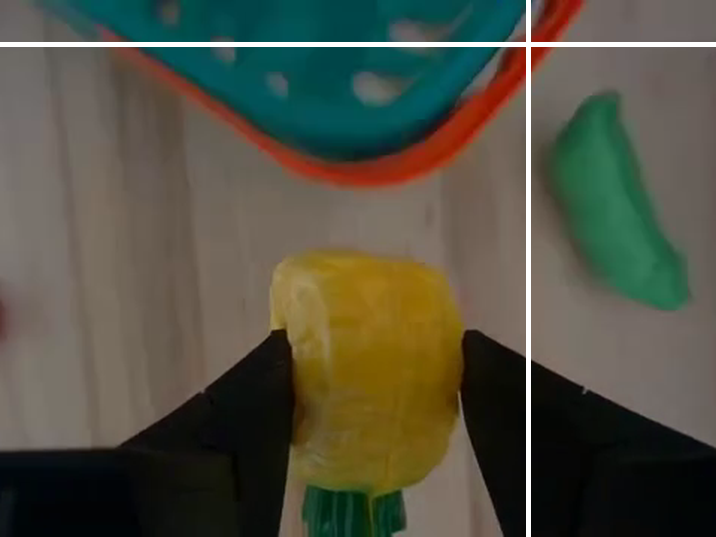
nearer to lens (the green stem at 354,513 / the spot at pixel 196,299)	The green stem at 354,513
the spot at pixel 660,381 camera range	24 cm
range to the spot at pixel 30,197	20 cm
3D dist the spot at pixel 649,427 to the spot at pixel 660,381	21 cm
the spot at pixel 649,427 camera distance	7 cm
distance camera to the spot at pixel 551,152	22 cm
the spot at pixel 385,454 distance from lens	10 cm
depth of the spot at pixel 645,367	24 cm
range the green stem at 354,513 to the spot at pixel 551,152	18 cm
